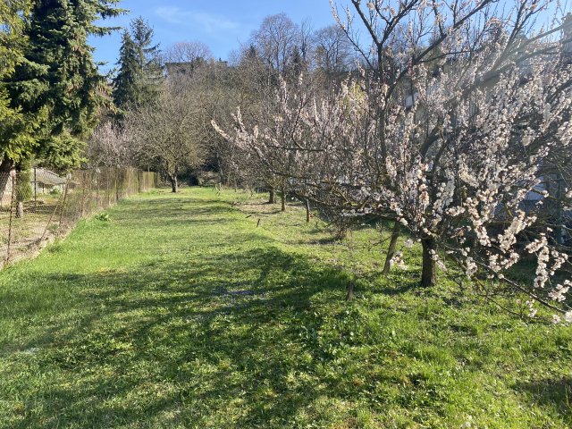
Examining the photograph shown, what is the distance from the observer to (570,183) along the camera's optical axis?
565cm

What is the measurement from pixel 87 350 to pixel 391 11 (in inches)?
190

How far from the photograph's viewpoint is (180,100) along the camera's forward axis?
29.2 meters

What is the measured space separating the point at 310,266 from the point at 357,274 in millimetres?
989

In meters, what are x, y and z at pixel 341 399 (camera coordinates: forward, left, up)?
(3.38, -0.48, -1.57)

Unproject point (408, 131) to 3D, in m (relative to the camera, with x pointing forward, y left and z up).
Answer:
(4.53, -1.40, 0.94)

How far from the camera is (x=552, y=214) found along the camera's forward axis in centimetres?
545

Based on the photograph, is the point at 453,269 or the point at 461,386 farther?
the point at 453,269

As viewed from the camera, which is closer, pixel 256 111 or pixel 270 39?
pixel 256 111

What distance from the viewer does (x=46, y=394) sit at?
132 inches

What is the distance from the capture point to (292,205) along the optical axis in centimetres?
2005

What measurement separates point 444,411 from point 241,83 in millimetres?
31693

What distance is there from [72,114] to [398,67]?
48.8ft

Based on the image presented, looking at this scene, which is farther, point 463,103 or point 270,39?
point 270,39

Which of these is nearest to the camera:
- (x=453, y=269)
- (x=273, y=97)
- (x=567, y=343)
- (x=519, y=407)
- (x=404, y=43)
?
(x=519, y=407)

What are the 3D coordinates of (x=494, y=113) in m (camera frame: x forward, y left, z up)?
(4.40, -2.32, 1.13)

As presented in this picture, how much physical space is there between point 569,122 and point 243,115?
48.0 feet

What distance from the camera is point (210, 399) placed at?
3340mm

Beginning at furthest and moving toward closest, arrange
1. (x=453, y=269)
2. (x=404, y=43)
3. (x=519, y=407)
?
(x=453, y=269)
(x=404, y=43)
(x=519, y=407)

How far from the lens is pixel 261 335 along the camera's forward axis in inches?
183

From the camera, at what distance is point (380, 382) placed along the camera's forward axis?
3631 mm

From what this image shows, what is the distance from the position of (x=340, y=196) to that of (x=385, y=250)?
4.76m

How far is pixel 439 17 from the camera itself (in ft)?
15.3
